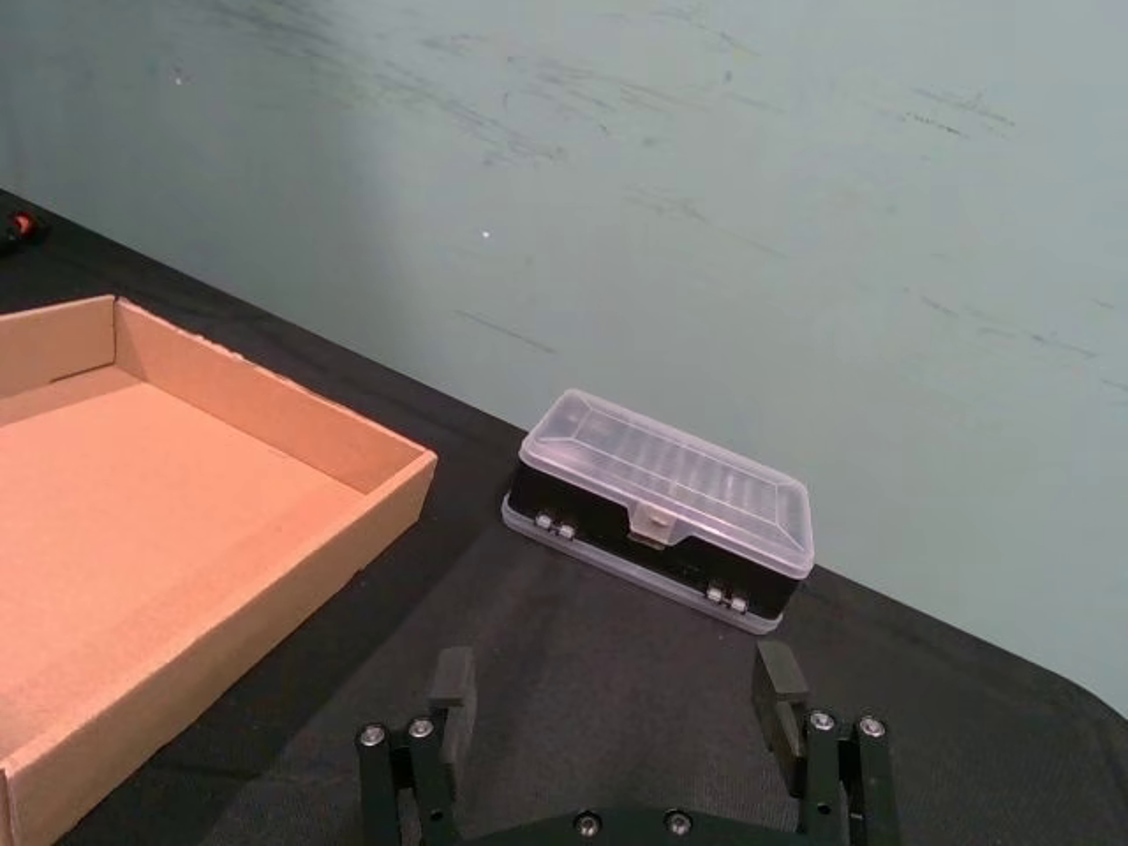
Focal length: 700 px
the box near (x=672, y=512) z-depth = 0.343 meters
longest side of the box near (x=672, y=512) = 0.152 meters
